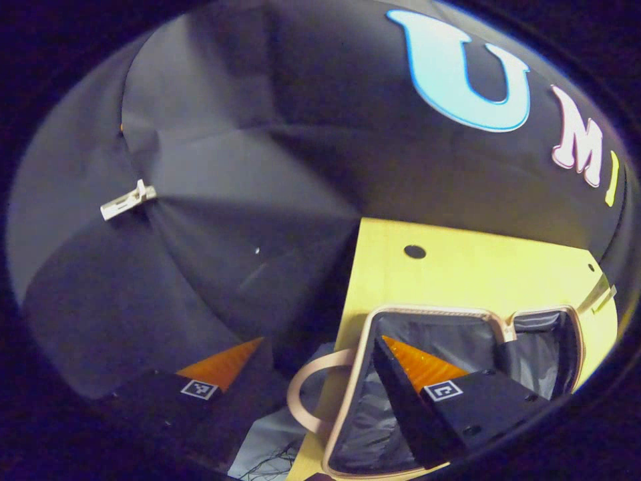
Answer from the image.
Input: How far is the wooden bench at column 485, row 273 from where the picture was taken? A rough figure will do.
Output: approx. 36 cm
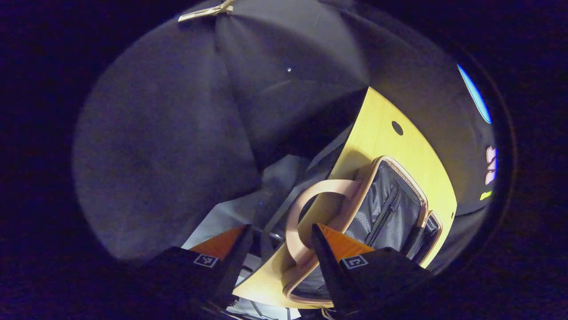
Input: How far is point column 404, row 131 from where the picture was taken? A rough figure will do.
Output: approx. 34 cm
